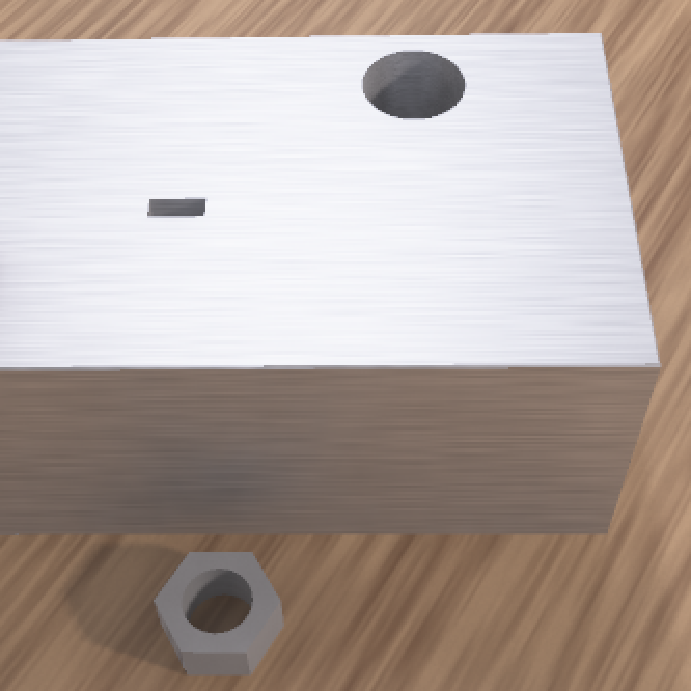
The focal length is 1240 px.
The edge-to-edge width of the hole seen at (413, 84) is 2.5 centimeters.
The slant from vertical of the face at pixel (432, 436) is 0°.
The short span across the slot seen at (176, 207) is 0.6 centimeters.
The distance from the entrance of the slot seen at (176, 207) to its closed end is 0.6 centimeters.
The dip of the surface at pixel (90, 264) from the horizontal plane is 0°.
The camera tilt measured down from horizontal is 52°.
